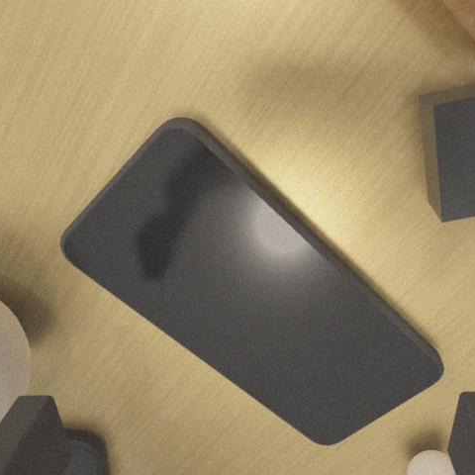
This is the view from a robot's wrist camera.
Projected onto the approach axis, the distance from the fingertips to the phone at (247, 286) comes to 4.6 cm.
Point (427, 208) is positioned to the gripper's right.
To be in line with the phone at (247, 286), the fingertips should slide 0.6 cm to the left.
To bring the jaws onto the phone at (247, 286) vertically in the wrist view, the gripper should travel 1.6 cm up.
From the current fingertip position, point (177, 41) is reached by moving 2.4 cm to the left, 9.5 cm up and 5.4 cm forward.
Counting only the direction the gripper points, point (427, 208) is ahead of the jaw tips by 5.3 cm.
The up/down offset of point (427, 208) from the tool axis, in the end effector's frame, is 4.3 cm up.
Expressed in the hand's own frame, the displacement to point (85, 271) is 6.3 cm to the left, 2.2 cm up and 4.7 cm forward.
